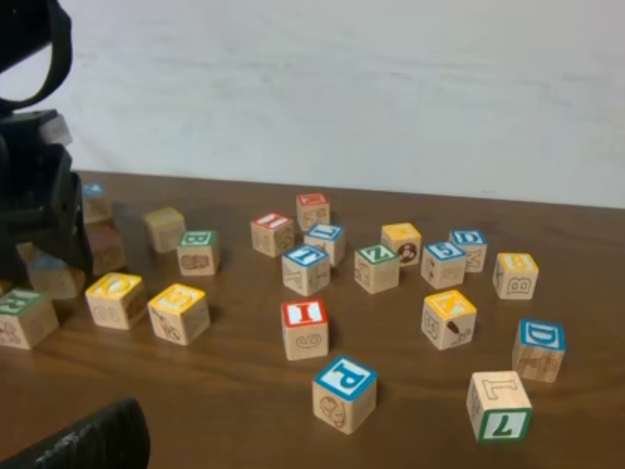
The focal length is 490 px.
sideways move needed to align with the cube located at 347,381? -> 2.5 centimeters to the left.
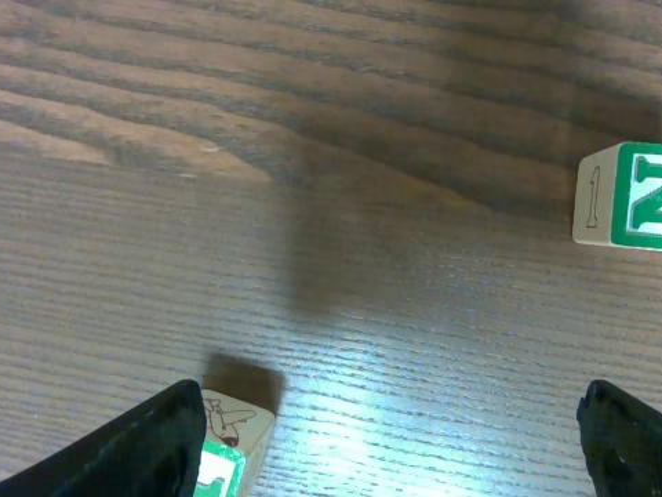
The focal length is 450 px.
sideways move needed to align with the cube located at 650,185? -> 7.4 centimeters to the right.
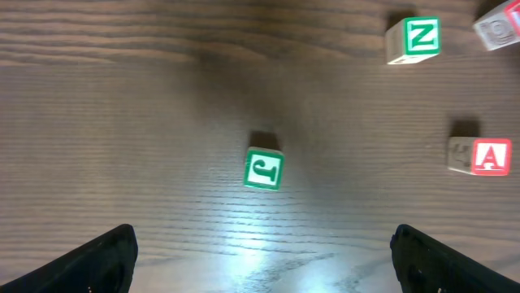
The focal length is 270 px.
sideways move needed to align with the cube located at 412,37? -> 11.8 centimeters to the right.
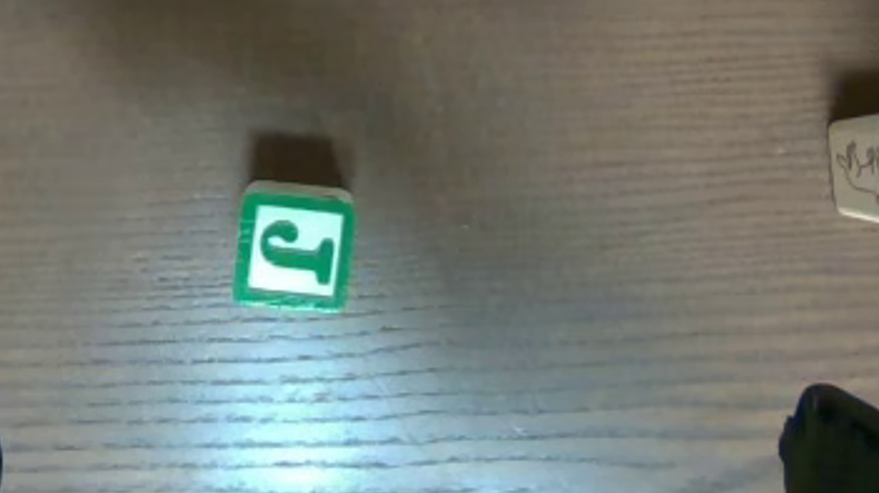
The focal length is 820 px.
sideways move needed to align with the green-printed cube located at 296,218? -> 2.2 centimeters to the left.
